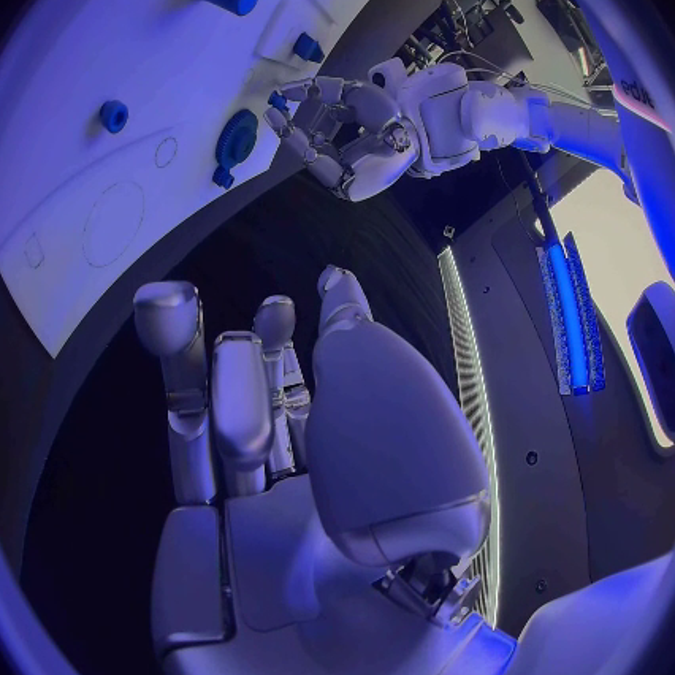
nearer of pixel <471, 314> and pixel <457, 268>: pixel <471, 314>
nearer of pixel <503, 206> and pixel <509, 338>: pixel <509, 338>
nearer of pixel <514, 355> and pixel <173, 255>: pixel <173, 255>
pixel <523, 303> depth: 1.48 metres
